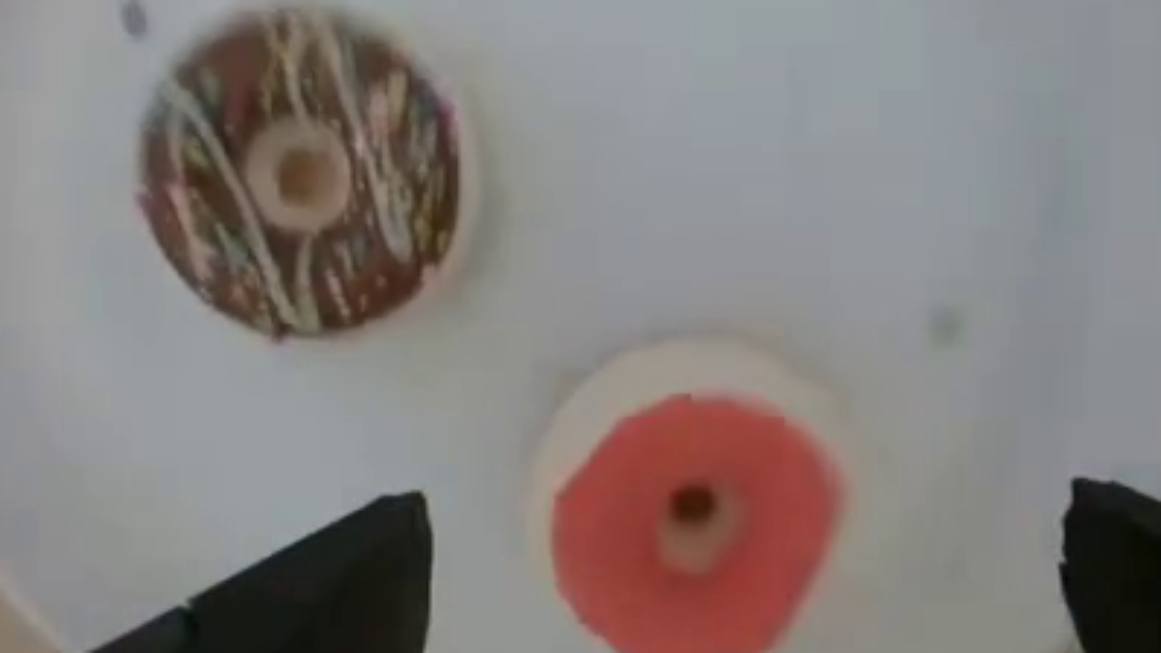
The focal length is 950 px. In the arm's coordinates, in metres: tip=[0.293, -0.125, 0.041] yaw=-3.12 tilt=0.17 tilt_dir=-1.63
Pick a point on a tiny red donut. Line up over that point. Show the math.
Tiny red donut: pixel (692, 526)
Where the gripper would land: (724, 457)
Offset right in the picture ≈ -0.004 m
Offset up in the picture ≈ -0.010 m
Picture right, in the arm's axes = (cos(yaw), sin(yaw)) = (cos(-3.12), sin(-3.12)) = (-1.000, -0.022)
Picture up, in the arm's axes = (-sin(yaw), cos(yaw)) = (0.022, -1.000)
Move = offset right * picture right + offset up * picture up = -0.004 * (-1.000, -0.022) + (-0.010) * (0.022, -1.000) = (0.004, 0.010) m
New position = tip + move = (0.293, -0.125) + (0.004, 0.010) = (0.297, -0.115) m
Distance to move = sqrt(0.004^2 + 0.010^2) = 0.011 m
Lined up before the move (within 0.02 m)? 0.011 < 0.02, so yes
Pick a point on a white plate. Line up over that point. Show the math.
White plate: pixel (937, 74)
Where the gripper would land: (724, 457)
Offset right in the picture ≈ 0.033 m
Offset up in the picture ≈ 0.053 m
Picture right, in the arm's axes = (cos(yaw), sin(yaw)) = (cos(-3.12), sin(-3.12)) = (-1.000, -0.022)
Picture up, in the arm's axes = (-sin(yaw), cos(yaw)) = (0.022, -1.000)
Move = offset right * picture right + offset up * picture up = 0.033 * (-1.000, -0.022) + 0.053 * (0.022, -1.000) = (-0.032, -0.054) m
New position = tip + move = (0.293, -0.125) + (-0.032, -0.054) = (0.261, -0.179) m
Distance to move = sqrt((-0.032)^2 + (-0.054)^2) = 0.063 m
Lined up before the move (within 0.02 m)? 0.063 >= 0.02, so no
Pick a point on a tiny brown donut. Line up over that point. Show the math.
Tiny brown donut: pixel (299, 167)
Where the gripper would land: (724, 457)
Offset right in the picture ≈ -0.058 m
Offset up in the picture ≈ 0.039 m
Picture right, in the arm's axes = (cos(yaw), sin(yaw)) = (cos(-3.12), sin(-3.12)) = (-1.000, -0.022)
Picture up, in the arm's axes = (-sin(yaw), cos(yaw)) = (0.022, -1.000)
Move = offset right * picture right + offset up * picture up = -0.058 * (-1.000, -0.022) + 0.039 * (0.022, -1.000) = (0.059, -0.038) m
New position = tip + move = (0.293, -0.125) + (0.059, -0.038) = (0.352, -0.163) m
Distance to move = sqrt(0.059^2 + (-0.038)^2) = 0.070 m
Lined up before the move (within 0.02 m)? 0.070 >= 0.02, so no
